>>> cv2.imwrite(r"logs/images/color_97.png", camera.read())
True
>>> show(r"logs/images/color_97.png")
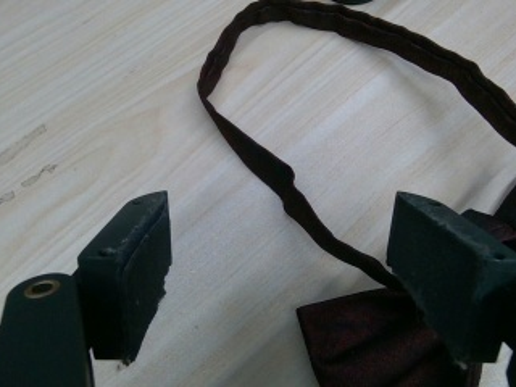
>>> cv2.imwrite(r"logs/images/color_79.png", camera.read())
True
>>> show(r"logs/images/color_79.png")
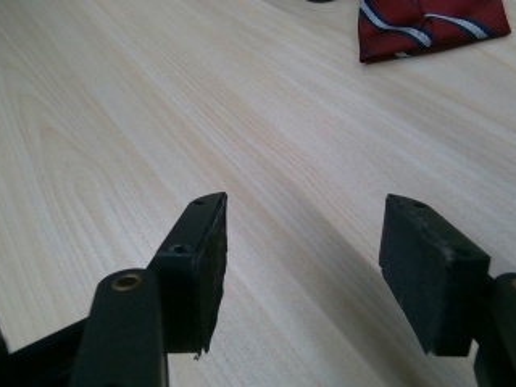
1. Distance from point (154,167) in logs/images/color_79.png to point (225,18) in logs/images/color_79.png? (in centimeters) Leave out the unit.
10
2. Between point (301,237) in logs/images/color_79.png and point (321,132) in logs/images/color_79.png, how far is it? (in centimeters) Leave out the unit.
5
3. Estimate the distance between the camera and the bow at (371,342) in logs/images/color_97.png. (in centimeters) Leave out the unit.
12
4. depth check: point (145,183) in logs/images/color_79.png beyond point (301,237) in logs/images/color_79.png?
Yes
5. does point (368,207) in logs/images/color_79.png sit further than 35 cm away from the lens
No
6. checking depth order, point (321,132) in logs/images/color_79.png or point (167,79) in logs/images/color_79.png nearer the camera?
point (321,132) in logs/images/color_79.png
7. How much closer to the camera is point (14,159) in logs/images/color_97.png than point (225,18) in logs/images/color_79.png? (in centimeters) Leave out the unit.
3
